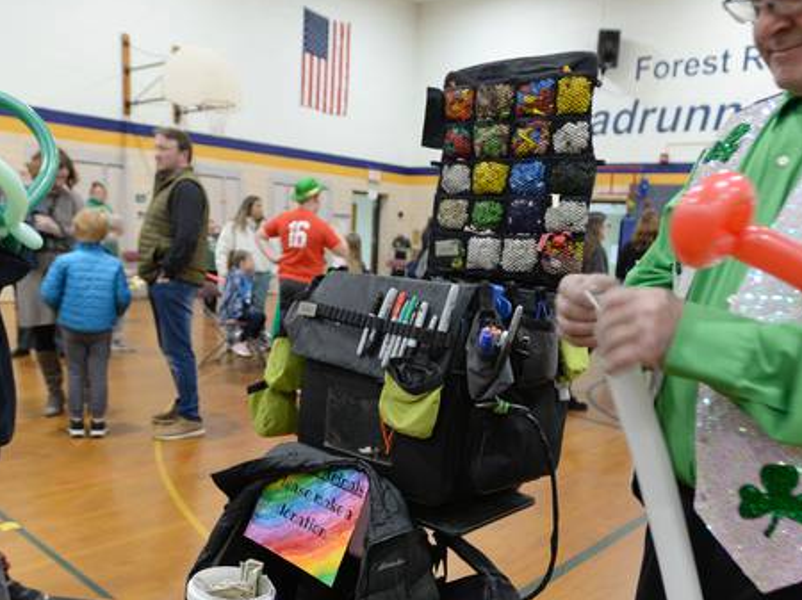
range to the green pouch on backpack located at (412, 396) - 1.48 meters
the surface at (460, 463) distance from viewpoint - 1.52 meters
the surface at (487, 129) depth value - 1.89 meters
